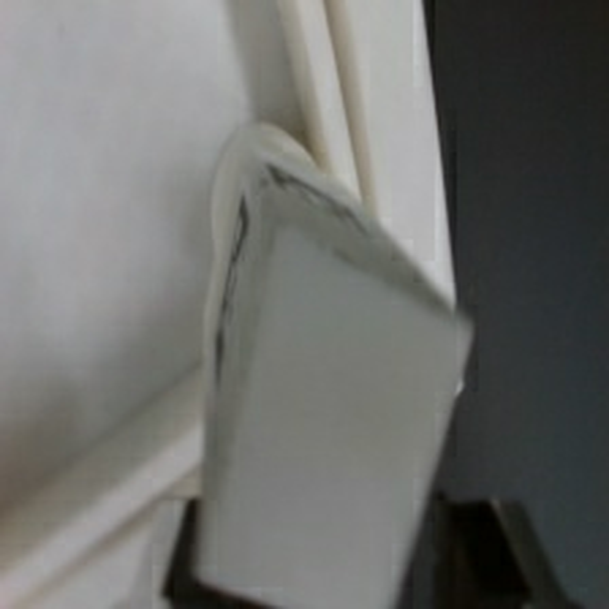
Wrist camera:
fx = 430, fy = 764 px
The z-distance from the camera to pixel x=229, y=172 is 134 mm.
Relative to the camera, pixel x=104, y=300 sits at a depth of 136 mm.
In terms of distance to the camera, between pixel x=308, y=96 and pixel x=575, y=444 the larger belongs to pixel x=575, y=444.
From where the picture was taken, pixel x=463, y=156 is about 157 mm away.
